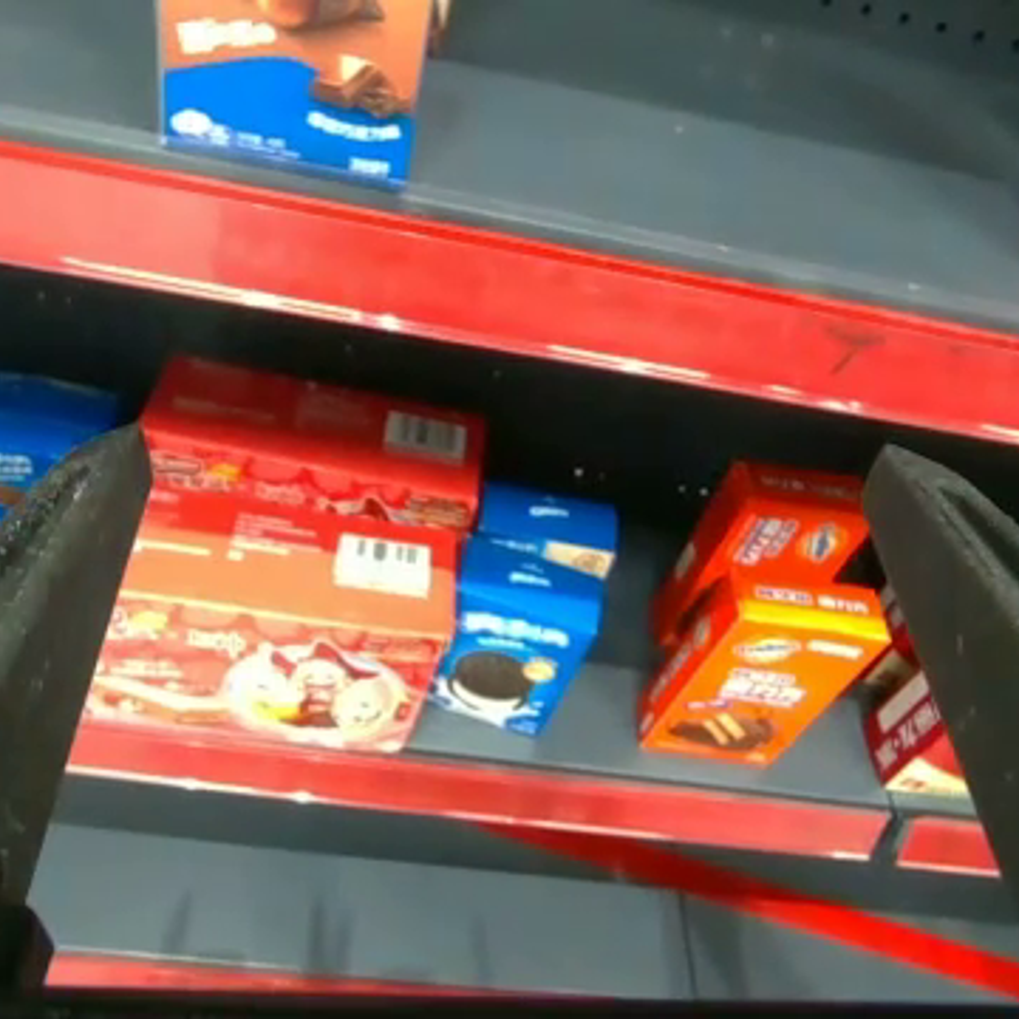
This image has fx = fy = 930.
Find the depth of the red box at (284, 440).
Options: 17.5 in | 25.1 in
25.1 in

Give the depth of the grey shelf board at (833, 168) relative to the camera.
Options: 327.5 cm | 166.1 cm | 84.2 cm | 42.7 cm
42.7 cm

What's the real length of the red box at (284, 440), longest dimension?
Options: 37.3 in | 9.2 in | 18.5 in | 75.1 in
9.2 in

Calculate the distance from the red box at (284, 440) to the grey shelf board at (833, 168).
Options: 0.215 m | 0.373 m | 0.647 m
0.373 m

